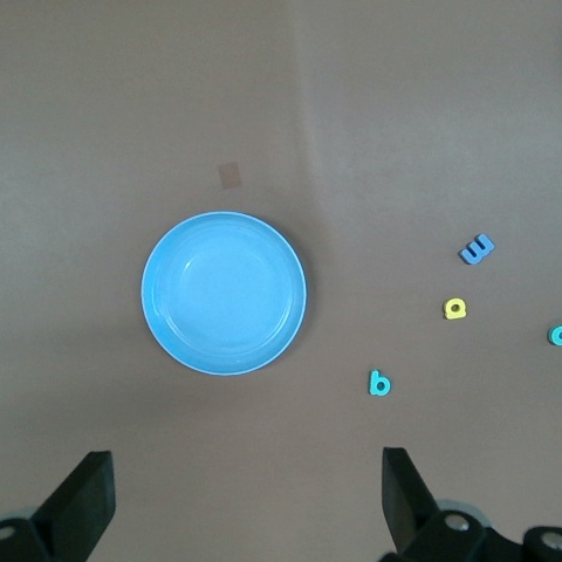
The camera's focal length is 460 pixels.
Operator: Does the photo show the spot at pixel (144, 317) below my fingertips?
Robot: no
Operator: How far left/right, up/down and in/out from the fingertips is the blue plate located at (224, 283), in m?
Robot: left 0.058 m / up 0.030 m / forward 0.399 m
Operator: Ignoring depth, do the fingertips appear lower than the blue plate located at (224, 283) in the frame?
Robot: yes
